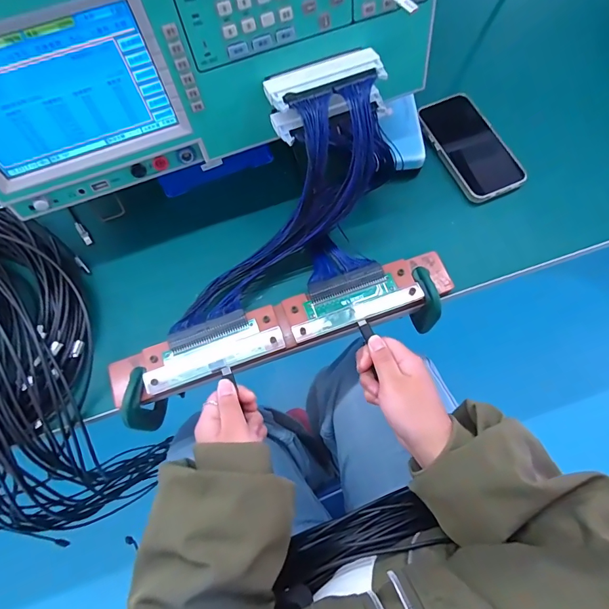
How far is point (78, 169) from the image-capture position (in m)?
0.35

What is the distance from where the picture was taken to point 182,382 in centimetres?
37.6

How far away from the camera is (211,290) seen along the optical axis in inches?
16.02

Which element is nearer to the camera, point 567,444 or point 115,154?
point 115,154

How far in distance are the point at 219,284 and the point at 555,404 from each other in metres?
1.94

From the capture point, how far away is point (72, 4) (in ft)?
0.84

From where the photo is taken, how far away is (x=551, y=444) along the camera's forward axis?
5.862ft

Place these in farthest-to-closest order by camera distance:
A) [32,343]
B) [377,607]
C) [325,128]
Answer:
[32,343] → [325,128] → [377,607]

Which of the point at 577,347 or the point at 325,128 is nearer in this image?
the point at 325,128

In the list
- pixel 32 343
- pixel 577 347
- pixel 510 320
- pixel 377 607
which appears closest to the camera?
pixel 377 607

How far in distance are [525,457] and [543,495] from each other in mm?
32

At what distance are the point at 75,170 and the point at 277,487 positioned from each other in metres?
0.33

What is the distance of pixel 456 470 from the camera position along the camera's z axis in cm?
31.0

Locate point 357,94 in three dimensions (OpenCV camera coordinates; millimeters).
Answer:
(44, -176, 324)

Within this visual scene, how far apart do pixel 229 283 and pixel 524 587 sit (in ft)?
1.08

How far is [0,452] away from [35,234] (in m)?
0.23

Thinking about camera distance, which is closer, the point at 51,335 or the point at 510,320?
the point at 51,335

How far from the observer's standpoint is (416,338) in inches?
81.64

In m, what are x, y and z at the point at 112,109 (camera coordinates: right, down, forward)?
(-0.159, -0.161, 0.320)

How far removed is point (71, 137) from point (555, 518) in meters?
0.49

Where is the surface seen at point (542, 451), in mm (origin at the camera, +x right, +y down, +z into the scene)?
(222, 137, 360)

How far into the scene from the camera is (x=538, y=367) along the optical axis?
1831 mm

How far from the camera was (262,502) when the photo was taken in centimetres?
30.8
